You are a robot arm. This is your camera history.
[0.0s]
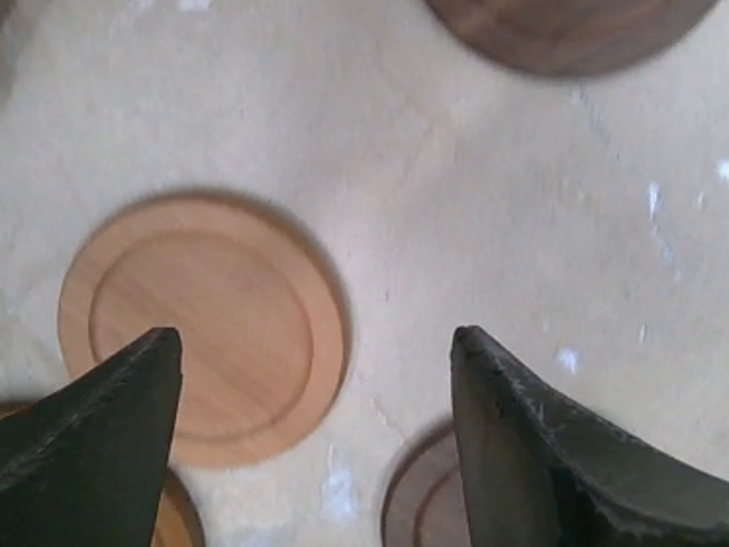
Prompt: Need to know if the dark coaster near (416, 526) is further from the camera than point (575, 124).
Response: yes

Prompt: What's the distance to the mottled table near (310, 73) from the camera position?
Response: 21.1cm

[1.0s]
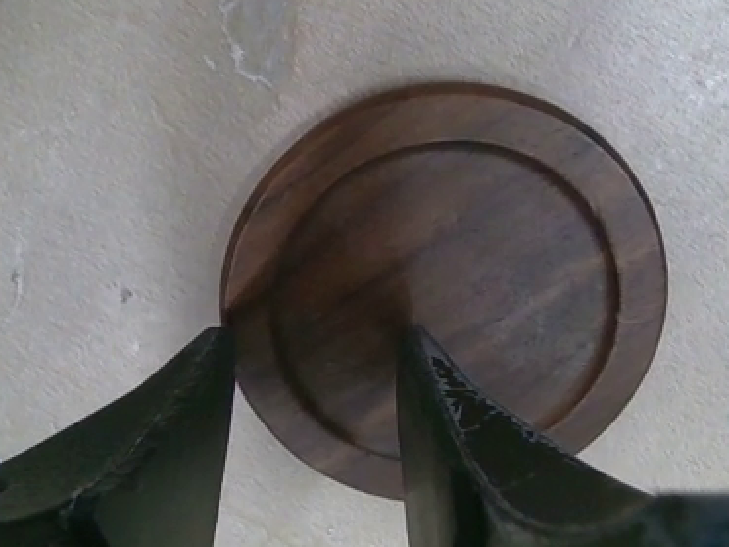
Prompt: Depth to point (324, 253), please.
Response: 14.9cm

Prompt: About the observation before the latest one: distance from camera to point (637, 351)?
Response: 23.2cm

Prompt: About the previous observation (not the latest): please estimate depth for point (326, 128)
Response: 21.6cm

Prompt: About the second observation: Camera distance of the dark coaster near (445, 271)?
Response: 15.1cm

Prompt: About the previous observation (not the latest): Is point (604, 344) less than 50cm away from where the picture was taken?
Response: yes

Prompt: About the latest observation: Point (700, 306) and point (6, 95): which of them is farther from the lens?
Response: point (700, 306)

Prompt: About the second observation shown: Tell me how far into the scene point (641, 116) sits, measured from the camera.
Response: 14.7cm

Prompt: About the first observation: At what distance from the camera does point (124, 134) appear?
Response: 22.1cm

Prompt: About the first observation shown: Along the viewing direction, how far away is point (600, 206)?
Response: 21.8cm

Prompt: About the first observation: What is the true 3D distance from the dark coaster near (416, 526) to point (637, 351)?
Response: 9.0cm

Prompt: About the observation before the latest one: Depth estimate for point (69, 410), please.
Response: 10.1cm

